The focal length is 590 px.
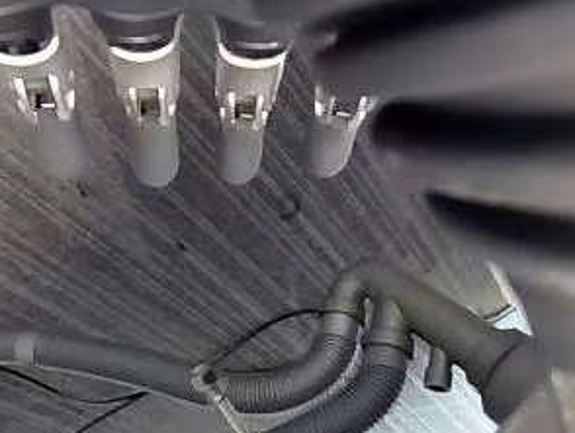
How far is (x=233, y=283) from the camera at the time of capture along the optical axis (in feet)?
2.738

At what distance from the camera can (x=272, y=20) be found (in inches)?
3.06

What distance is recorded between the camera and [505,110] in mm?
62

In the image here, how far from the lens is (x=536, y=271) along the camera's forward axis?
0.070m

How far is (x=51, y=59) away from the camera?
129 millimetres

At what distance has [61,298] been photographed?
0.726 m

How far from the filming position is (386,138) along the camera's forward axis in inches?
3.11

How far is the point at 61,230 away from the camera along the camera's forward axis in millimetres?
685

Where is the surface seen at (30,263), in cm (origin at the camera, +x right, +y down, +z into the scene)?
(-30.0, 5.5, 68.4)

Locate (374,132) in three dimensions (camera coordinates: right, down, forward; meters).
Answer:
(0.012, -0.012, 0.082)

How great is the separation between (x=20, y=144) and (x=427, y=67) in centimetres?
63.0

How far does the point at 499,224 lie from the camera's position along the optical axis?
0.237 ft

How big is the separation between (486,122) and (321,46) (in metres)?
0.025

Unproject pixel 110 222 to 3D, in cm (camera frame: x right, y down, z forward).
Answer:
(-21.3, 0.7, 71.0)

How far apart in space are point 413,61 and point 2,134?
2.042ft
